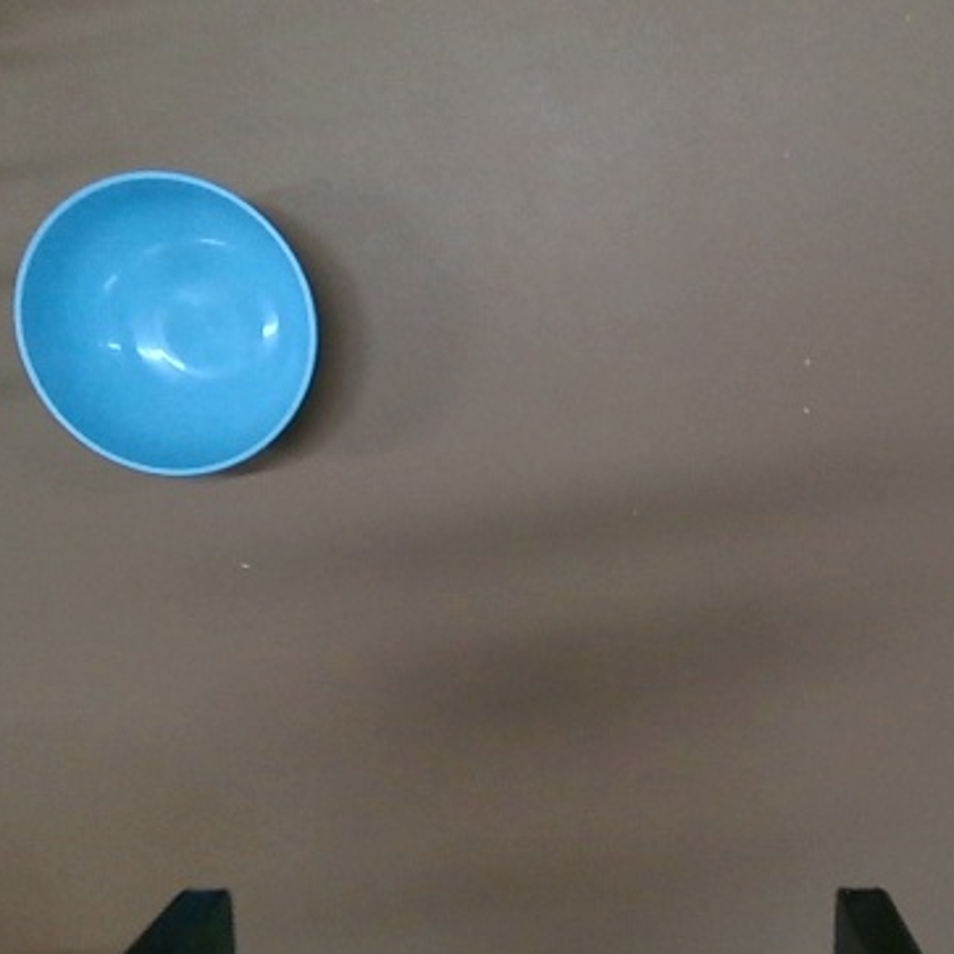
Please say if the blue bowl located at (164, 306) is on the left or right of the tool.
Left.

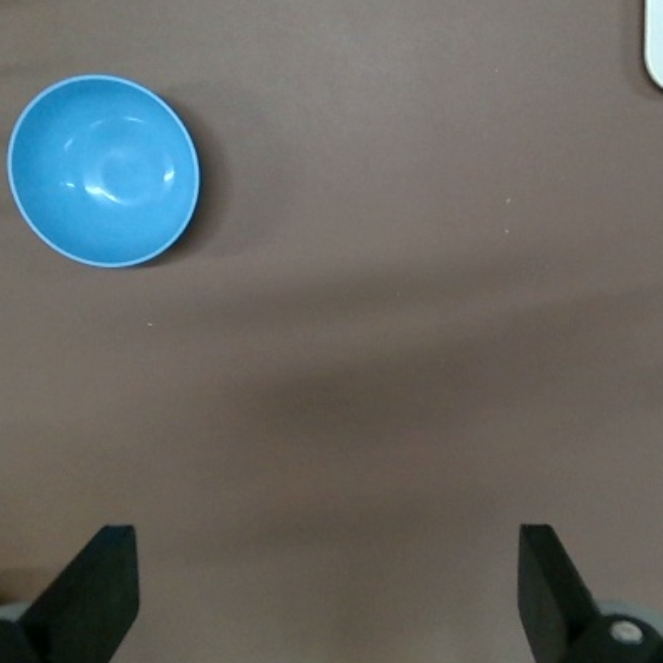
Please say if the blue bowl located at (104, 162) is on the left or right of the tool.
Left.

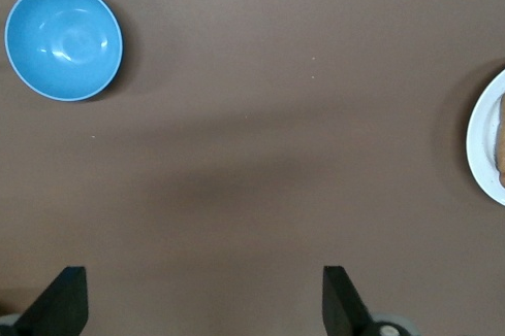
Please say if the blue bowl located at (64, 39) is on the left or right of the tool.
Left.

